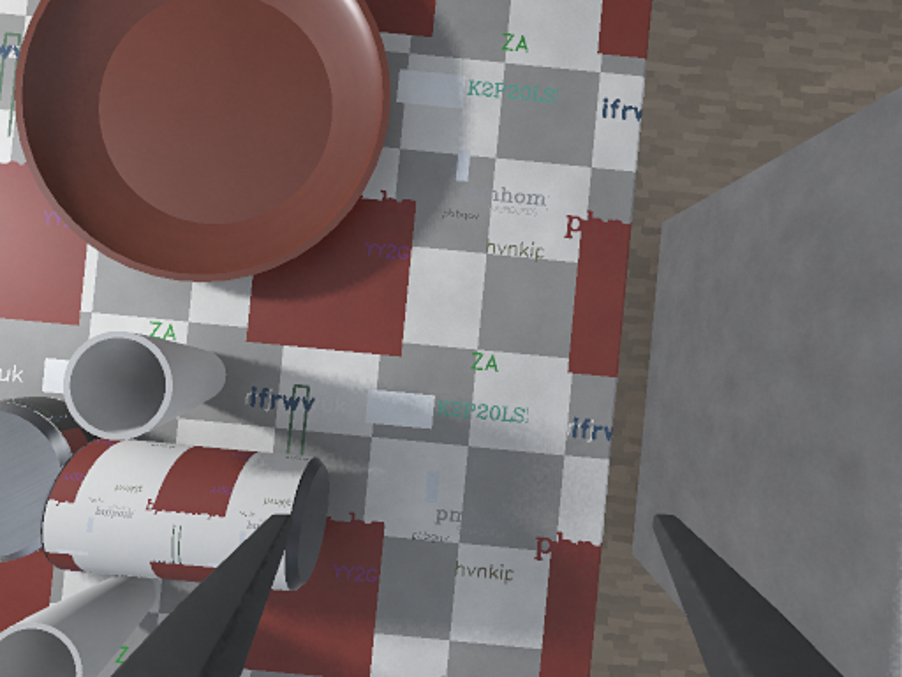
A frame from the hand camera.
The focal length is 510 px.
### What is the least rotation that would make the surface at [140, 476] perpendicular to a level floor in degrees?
About 46 deg

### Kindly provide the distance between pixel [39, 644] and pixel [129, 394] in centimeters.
About 13cm

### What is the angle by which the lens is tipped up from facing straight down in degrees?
About 1 deg

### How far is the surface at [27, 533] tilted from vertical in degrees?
About 88 deg

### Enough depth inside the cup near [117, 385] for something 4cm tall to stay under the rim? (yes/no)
Yes

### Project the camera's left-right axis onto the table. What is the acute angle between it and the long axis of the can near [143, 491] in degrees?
About 5 deg

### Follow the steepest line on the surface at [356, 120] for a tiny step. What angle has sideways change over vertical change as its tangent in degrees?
About 66 deg

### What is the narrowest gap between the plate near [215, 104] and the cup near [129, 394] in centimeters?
About 4cm

